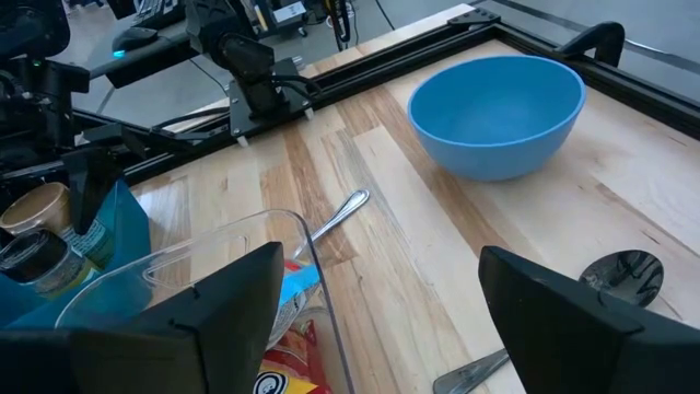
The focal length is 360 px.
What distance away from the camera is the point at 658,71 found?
1.744m

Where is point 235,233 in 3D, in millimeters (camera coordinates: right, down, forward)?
(-128, 39, 398)

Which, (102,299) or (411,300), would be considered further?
(102,299)

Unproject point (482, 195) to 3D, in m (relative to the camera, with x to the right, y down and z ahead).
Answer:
(0.126, -0.003, 0.338)

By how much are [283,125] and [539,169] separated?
354 mm

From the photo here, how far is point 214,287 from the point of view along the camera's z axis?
74 millimetres

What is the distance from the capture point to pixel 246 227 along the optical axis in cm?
40.0

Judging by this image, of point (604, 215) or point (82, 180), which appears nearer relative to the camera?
point (604, 215)

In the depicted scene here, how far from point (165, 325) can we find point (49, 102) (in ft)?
1.388

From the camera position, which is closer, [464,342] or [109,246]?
[464,342]

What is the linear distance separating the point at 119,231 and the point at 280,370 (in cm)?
26.4

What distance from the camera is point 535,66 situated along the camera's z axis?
344 millimetres

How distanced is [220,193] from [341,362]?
0.938 feet

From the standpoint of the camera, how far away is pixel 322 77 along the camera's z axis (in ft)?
1.906

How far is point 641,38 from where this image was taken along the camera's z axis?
1956 millimetres

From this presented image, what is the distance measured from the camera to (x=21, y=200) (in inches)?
13.30

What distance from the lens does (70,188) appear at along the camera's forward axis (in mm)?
334

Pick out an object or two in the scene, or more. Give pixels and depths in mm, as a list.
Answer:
- blue bowl [498,113]: 382 mm
